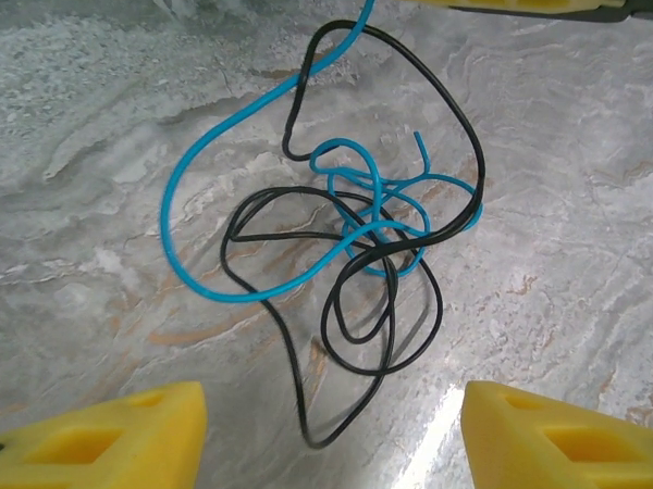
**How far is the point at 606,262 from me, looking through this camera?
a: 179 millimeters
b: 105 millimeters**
a: 179 millimeters

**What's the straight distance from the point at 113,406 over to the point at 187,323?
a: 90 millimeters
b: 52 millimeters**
b: 52 millimeters

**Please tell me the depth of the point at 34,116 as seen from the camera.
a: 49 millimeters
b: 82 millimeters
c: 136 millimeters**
c: 136 millimeters

